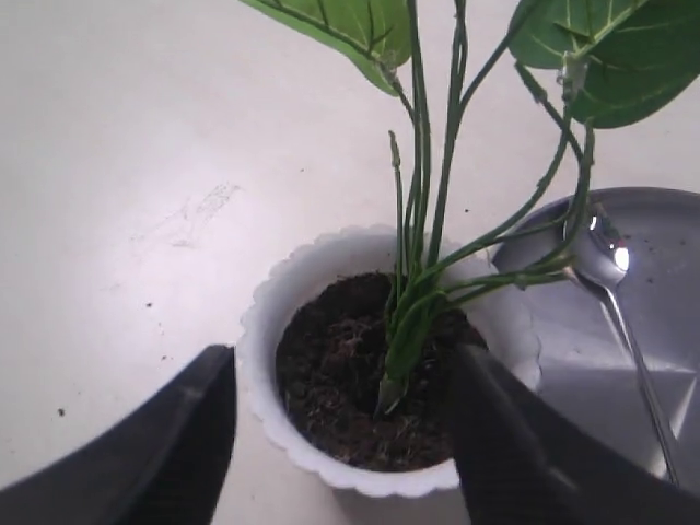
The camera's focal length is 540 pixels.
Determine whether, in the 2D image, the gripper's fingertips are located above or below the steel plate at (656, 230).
In the 2D image, the gripper's fingertips are below the steel plate at (656, 230).
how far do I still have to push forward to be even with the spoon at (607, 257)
About 21.8 centimeters.
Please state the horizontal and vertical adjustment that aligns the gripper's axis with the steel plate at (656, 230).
The gripper should go 20.7 centimeters right and 4.8 centimeters down.
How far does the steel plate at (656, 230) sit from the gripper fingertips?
It's 31.8 centimeters.
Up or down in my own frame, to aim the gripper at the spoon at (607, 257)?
In the end effector's frame, the vertical direction toward the spoon at (607, 257) is down.
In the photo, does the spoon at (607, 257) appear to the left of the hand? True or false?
False.
